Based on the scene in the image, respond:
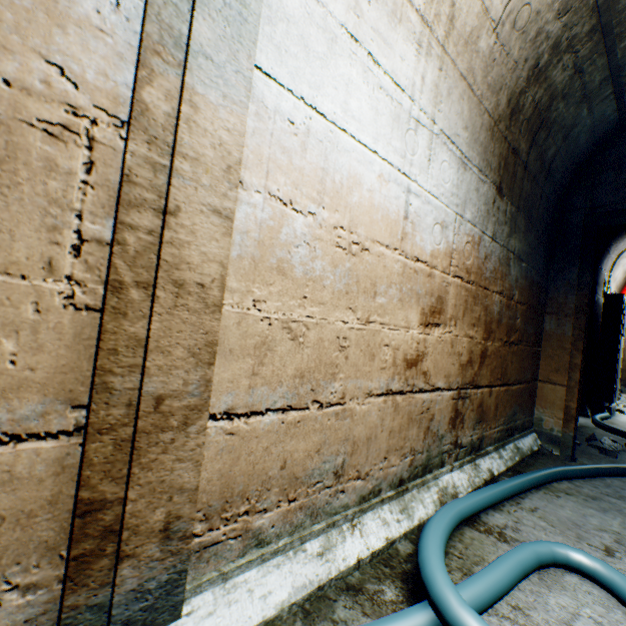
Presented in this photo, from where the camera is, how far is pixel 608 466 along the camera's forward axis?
8.05ft

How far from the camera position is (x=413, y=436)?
1596mm

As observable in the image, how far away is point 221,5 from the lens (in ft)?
2.52

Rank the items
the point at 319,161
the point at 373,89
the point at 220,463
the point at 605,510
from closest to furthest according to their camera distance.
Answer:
the point at 220,463, the point at 319,161, the point at 373,89, the point at 605,510

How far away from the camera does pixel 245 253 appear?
919 mm

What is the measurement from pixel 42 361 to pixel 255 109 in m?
0.82

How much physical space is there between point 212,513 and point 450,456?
151 cm

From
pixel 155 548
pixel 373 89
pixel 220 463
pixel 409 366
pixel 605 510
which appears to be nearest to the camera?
pixel 155 548

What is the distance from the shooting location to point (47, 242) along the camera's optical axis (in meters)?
0.63

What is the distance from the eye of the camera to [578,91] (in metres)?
2.35

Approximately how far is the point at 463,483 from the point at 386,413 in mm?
914

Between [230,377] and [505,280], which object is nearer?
[230,377]

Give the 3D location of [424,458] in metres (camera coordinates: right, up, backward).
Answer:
(0.59, -0.77, -1.68)

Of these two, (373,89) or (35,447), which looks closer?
(35,447)

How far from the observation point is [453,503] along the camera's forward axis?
1507mm

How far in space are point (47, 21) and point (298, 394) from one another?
105cm

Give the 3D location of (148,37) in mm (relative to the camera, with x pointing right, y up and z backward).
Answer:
(-352, 590, -694)

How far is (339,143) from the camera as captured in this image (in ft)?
3.73

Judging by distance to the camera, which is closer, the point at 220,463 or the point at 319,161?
the point at 220,463

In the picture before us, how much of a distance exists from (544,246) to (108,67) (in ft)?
11.2

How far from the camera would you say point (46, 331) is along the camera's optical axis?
2.09 feet

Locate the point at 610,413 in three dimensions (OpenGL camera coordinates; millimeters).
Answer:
(4664, -1575, -4986)

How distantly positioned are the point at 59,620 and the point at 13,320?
629mm
